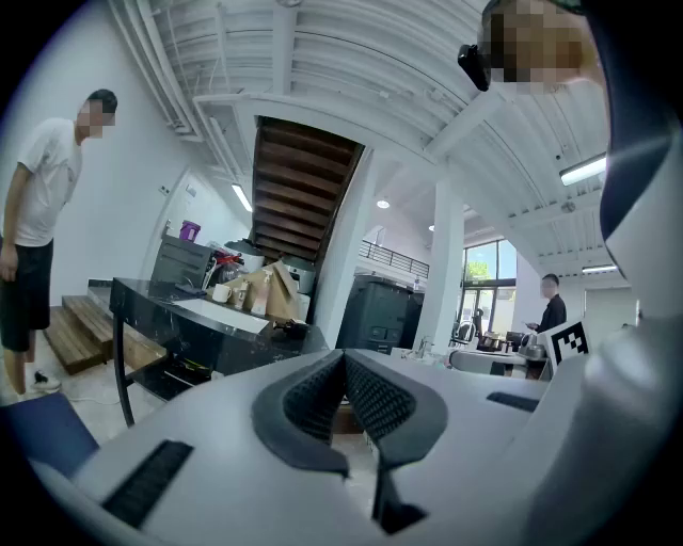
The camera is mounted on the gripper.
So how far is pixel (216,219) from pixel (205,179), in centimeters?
89.9 centimeters
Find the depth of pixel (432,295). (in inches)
54.0 inches
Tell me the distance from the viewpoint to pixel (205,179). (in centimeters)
221.3 centimeters
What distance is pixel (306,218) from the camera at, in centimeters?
234.4 centimeters
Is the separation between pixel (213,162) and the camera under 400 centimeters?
yes
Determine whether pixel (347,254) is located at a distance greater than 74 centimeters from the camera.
yes
